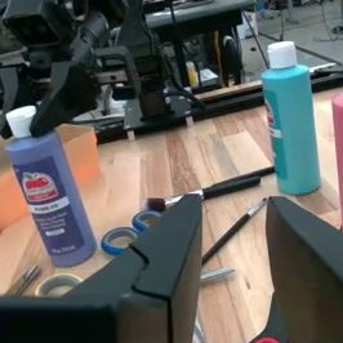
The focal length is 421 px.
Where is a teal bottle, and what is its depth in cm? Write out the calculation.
Location: (293, 120)
Edges: (281, 41), (301, 193)
Apparent size = √((301 - 281)² + (193 - 41)²) = 153 px
True size ≈ 16.3 cm
Distance = focal length × true size / apparent size = 421 × 16.3 / 153 = 44.9 cm
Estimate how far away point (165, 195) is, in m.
0.529
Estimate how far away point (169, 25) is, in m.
1.251
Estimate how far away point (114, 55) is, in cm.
40.9
